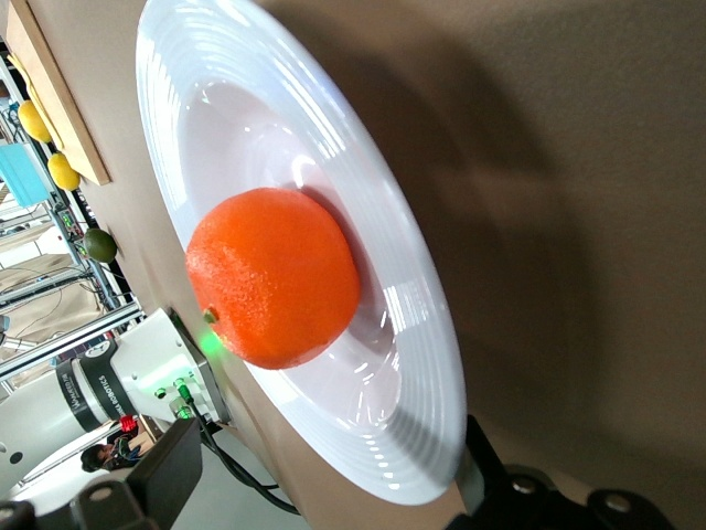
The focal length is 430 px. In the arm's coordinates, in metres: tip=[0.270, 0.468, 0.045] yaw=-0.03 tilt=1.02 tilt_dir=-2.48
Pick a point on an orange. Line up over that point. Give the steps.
Orange: at (273, 275)
Going straight down, the gripper lands at: (388, 378)
Error right in the image ~ -0.031 m
Error up in the image ~ 0.053 m
Image right, in the arm's axes = (cos(yaw), sin(yaw)) = (cos(-0.03), sin(-0.03)) = (1.000, -0.030)
Image up, in the arm's axes = (-sin(yaw), cos(yaw)) = (0.030, 1.000)
Move = error right * image right + error up * image up = -0.031 * (1.000, -0.030) + 0.053 * (0.030, 1.000) = (-0.029, 0.054) m
New position = tip + move = (0.270, 0.468) + (-0.029, 0.054) = (0.241, 0.522) m
Distance to move = sqrt((-0.029)**2 + 0.054**2) = 0.061 m
Lined up before the move (within 0.02 m)? 0.061 >= 0.02, so no
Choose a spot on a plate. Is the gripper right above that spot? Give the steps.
Plate: at (244, 115)
Going straight down, the gripper lands at: (388, 378)
Error right in the image ~ -0.083 m
Error up in the image ~ 0.090 m
Image right, in the arm's axes = (cos(yaw), sin(yaw)) = (cos(-0.03), sin(-0.03)) = (1.000, -0.030)
Image up, in the arm's axes = (-sin(yaw), cos(yaw)) = (0.030, 1.000)
Move = error right * image right + error up * image up = -0.083 * (1.000, -0.030) + 0.090 * (0.030, 1.000) = (-0.080, 0.092) m
New position = tip + move = (0.270, 0.468) + (-0.080, 0.092) = (0.190, 0.560) m
Distance to move = sqrt((-0.080)**2 + 0.092**2) = 0.122 m
Lined up (within 0.02 m)? 0.122 >= 0.02, so no
